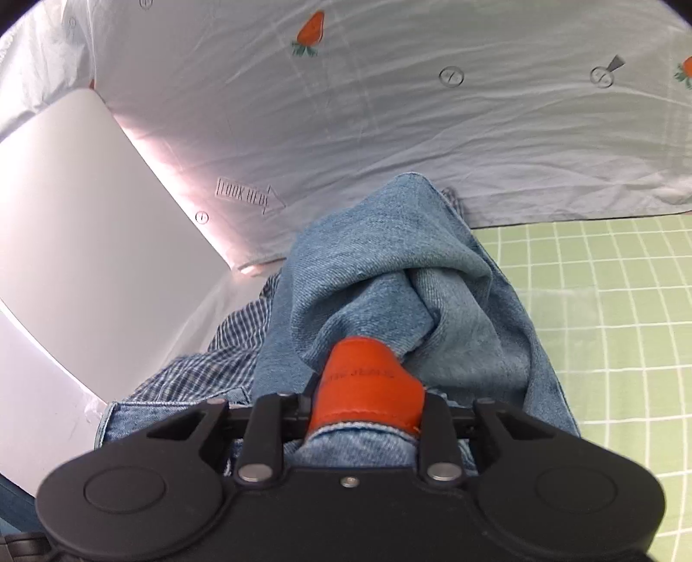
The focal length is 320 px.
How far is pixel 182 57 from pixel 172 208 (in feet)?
1.021

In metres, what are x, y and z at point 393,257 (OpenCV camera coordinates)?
(0.015, -0.015, 0.117)

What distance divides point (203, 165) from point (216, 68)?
0.206 meters

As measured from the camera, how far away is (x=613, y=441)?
166mm

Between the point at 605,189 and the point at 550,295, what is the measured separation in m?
0.179

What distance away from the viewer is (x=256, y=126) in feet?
1.487

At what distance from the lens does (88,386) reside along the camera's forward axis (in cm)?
42.0

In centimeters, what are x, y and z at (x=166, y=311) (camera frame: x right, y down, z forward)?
(-36.7, 2.4, 56.0)

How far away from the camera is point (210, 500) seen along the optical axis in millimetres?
44

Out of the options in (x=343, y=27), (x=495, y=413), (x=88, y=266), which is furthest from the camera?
(x=88, y=266)

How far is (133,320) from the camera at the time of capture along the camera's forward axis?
506 millimetres

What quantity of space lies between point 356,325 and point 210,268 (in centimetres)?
61.4

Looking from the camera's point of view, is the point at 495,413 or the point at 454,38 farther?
the point at 454,38

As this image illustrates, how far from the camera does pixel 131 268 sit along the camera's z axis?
0.504 metres

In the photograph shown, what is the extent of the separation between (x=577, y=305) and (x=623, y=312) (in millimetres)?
52

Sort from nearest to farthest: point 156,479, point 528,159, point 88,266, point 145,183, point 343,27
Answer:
point 156,479, point 343,27, point 528,159, point 88,266, point 145,183

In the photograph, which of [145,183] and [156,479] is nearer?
[156,479]

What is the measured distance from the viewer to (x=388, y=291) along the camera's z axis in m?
0.116

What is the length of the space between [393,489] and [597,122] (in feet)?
1.391

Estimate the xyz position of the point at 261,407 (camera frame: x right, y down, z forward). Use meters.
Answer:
(-0.025, 0.030, 0.083)

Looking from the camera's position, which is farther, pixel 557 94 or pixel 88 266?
pixel 88 266

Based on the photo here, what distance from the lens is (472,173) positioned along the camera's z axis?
1.291 feet

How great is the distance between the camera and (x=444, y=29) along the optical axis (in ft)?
0.852
